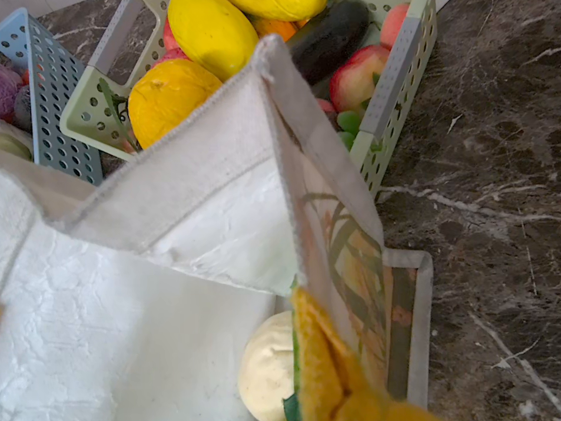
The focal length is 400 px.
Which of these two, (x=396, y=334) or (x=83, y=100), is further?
(x=83, y=100)

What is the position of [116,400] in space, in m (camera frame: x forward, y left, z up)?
(0.224, 0.087, -0.097)

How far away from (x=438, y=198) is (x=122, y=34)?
1.093 feet

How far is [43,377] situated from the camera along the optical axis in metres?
0.200

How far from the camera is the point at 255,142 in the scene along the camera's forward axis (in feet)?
0.398

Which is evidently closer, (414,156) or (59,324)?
(59,324)

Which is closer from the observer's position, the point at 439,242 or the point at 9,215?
the point at 9,215

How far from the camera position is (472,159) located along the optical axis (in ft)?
0.944

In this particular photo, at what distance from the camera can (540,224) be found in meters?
0.251

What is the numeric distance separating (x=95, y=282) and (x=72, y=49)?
494 mm

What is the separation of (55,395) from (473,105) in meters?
0.324

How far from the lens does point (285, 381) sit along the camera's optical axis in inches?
9.19

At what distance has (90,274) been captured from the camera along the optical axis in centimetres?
19.7

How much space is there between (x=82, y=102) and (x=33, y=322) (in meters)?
0.256

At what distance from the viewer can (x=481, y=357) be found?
24.2 cm

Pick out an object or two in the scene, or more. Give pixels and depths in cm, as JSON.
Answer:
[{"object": "beige knobbly ball", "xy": [266, 370], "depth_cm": 24.3}]

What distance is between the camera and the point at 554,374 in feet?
0.722

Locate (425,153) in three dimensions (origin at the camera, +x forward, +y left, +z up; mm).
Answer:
(307, -117, 42)
